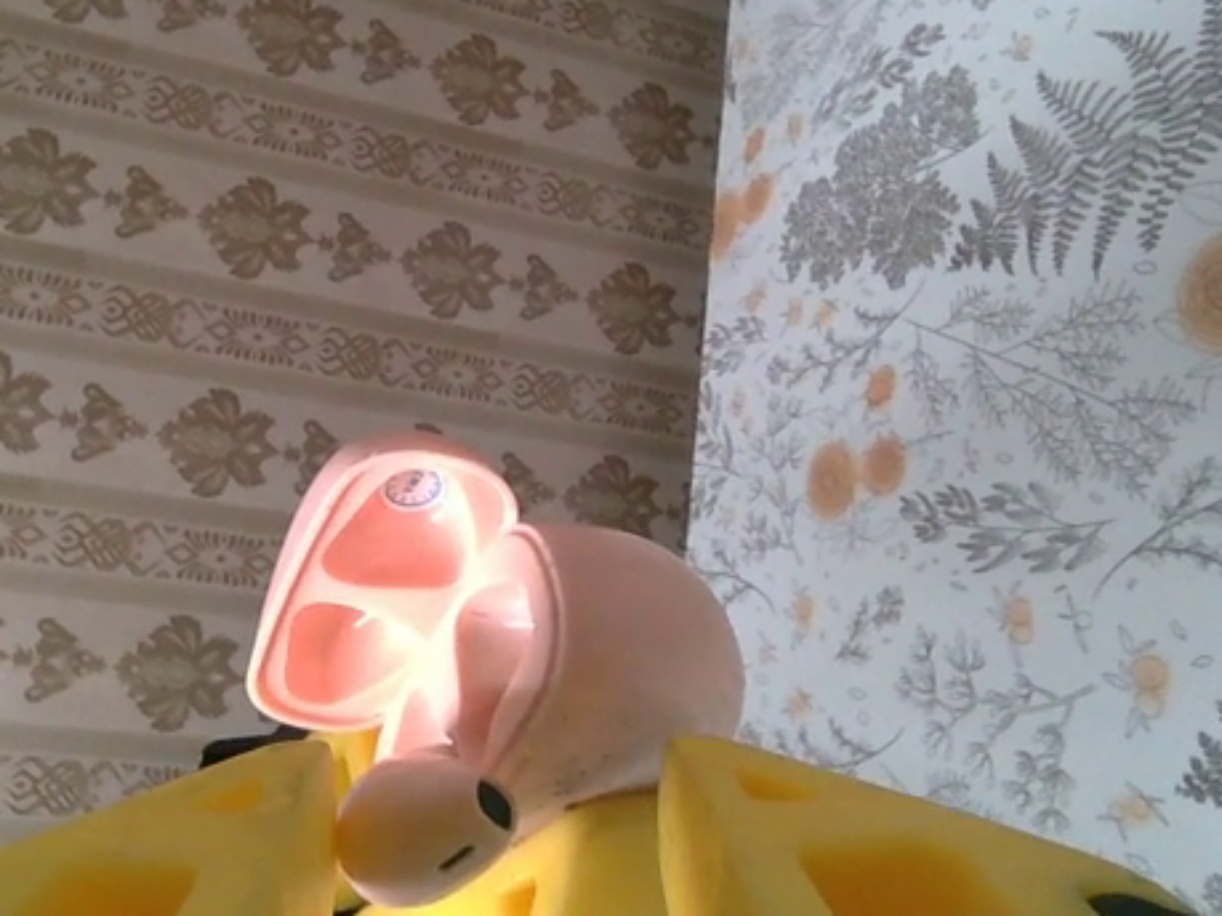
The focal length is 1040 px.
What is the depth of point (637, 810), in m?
0.10
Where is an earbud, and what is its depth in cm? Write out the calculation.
Location: (421, 824)
Opposite edges: (357, 890), (476, 771)
Apparent size = sqrt((476 - 357)^2 + (890 - 771)^2) = 168 px
Physical size ≈ 1.5 cm
Depth = focal length * physical size / apparent size = 1040 * 1.5 / 168 = 9.3 cm
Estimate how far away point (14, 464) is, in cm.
61.5
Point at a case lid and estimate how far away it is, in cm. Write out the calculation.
Location: (400, 517)
Opposite edges: (285, 541), (454, 626)
Apparent size = sqrt((454 - 285)^2 + (626 - 541)^2) = 189 px
Physical size ≈ 2.0 cm
Depth = focal length * physical size / apparent size = 1040 * 2.0 / 189 = 11.0 cm
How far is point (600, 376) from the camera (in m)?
0.74
